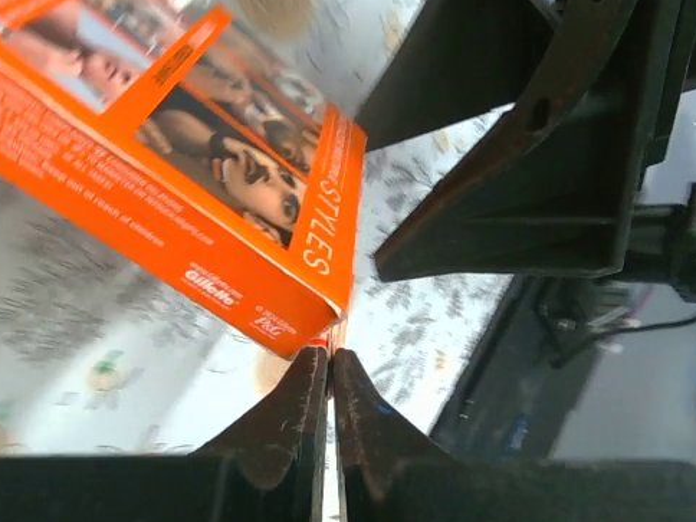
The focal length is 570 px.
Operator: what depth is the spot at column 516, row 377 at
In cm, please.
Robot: 40.1
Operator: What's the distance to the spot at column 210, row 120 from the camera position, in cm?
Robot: 13.4
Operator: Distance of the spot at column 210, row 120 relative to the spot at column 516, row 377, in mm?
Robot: 329
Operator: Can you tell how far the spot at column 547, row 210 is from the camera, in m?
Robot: 0.177
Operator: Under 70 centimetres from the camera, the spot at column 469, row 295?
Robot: Yes.
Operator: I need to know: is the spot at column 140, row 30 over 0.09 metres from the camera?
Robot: Yes.
